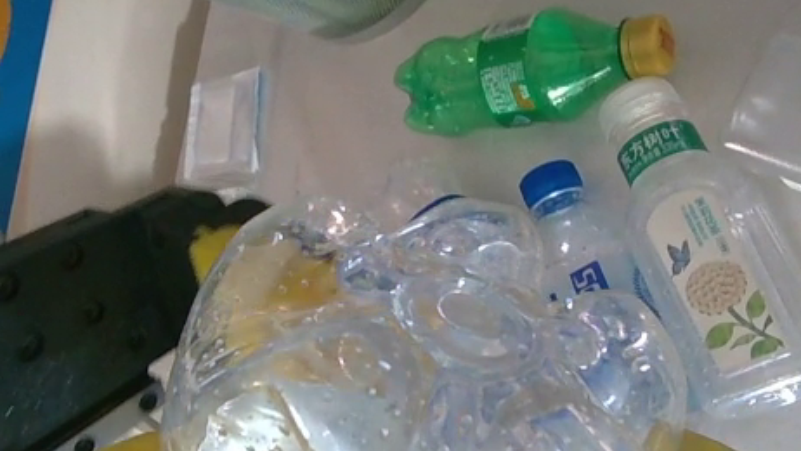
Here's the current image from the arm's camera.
1. If a banner gradually covered the image from the bottom up, which of the green bottle at (x=531, y=68) or the blue cap at (x=557, y=176) would be hidden first?
The blue cap
2. For the green bottle at (x=531, y=68) to be deleted by the crop, which half of the frame should be trimmed off, right or left?
Right
